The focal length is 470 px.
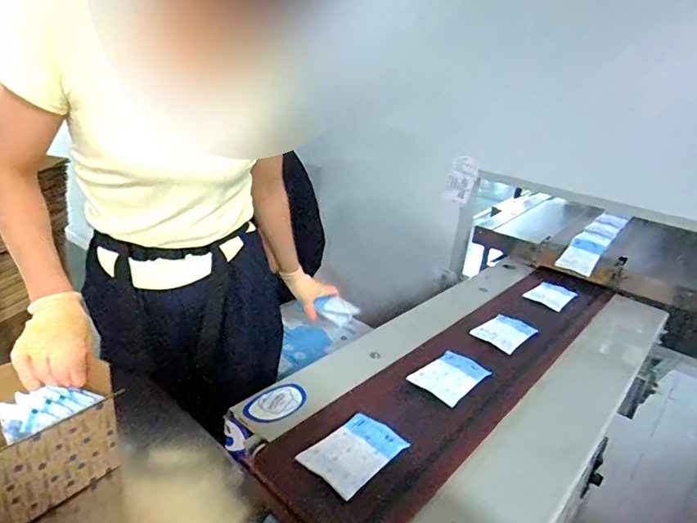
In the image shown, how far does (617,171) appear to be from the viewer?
1.037 metres

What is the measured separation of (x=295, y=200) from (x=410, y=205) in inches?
16.02

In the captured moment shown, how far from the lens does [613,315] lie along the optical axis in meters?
1.289

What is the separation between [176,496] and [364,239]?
100.1 cm

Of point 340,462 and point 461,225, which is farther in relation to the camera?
point 461,225

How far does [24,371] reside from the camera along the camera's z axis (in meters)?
0.600

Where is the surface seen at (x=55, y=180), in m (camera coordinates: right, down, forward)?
(-0.587, -0.163, 0.949)

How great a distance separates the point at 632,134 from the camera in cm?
84.2

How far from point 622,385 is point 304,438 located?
3.686 feet

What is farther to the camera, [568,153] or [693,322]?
[693,322]

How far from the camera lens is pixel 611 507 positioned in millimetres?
1459

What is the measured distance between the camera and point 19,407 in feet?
1.970

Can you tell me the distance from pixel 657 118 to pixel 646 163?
0.240 m

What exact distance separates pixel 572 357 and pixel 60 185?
1.411 meters

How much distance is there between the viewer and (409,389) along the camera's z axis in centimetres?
76.5

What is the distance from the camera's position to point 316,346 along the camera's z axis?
50.08 inches

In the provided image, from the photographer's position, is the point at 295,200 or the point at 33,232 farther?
the point at 295,200

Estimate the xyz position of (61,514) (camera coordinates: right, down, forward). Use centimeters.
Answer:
(-37.2, 32.9, 61.5)

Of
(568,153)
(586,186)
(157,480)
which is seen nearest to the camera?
(157,480)

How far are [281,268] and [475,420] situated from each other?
0.553m

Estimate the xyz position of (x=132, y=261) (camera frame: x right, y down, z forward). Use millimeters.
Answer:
(-358, -1, 787)

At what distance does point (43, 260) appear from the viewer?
685 millimetres

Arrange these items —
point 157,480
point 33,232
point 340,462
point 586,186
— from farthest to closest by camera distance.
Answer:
point 586,186, point 157,480, point 33,232, point 340,462
